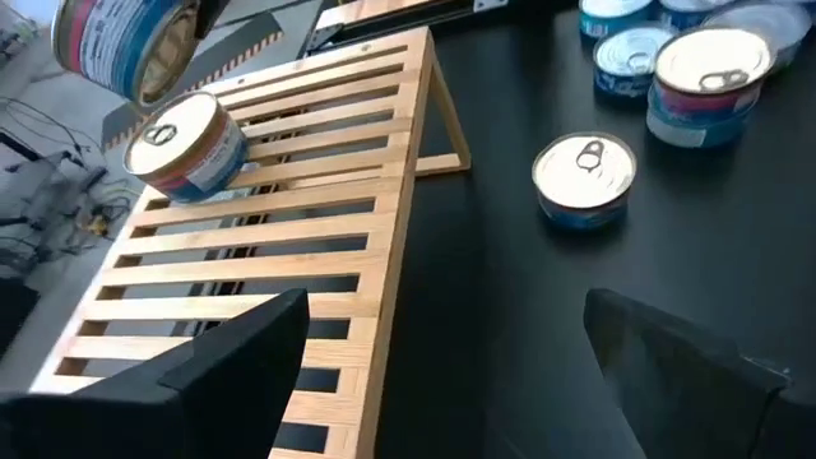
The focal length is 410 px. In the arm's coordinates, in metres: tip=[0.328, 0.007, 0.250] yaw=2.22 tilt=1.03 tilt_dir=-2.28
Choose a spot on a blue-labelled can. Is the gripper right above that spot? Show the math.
Blue-labelled can: at (584, 167)
Going straight down, the gripper lands at: (540, 454)
Gap right in the image ≈ 0.083 m
Gap up in the image ≈ 0.221 m
Image right, in the arm's axes = (cos(yaw), sin(yaw)) = (cos(2.22), sin(2.22)) = (-0.605, 0.797)
Image up, in the arm's axes = (-sin(yaw), cos(yaw)) = (-0.797, -0.605)
Move = gap right × image right + gap up × image up = 0.083 × (-0.605, 0.797) + 0.221 × (-0.797, -0.605) = (-0.226, -0.068) m
Target = tip + move = (0.328, 0.007) + (-0.226, -0.068) = (0.102, -0.061) m
Distance to move = √((-0.226)² + (-0.068)²) = 0.236 m
Lined up (within 0.02 m)? 0.236 ≥ 0.02, so no
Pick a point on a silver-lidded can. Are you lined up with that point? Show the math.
Silver-lidded can: at (123, 40)
Going straight down, the gripper lands at: (540, 454)
Gap right in the image ≈ -0.169 m
Gap up in the image ≈ 0.172 m
Image right, in the arm's axes = (cos(yaw), sin(yaw)) = (cos(2.22), sin(2.22)) = (-0.605, 0.797)
Image up, in the arm's axes = (-sin(yaw), cos(yaw)) = (-0.797, -0.605)
Move = gap right × image right + gap up × image up = -0.169 × (-0.605, 0.797) + 0.172 × (-0.797, -0.605) = (-0.035, -0.239) m
Target = tip + move = (0.328, 0.007) + (-0.035, -0.239) = (0.293, -0.232) m
Distance to move = √((-0.035)² + (-0.239)²) = 0.242 m
Lined up (within 0.02 m)? 0.242 ≥ 0.02, so no
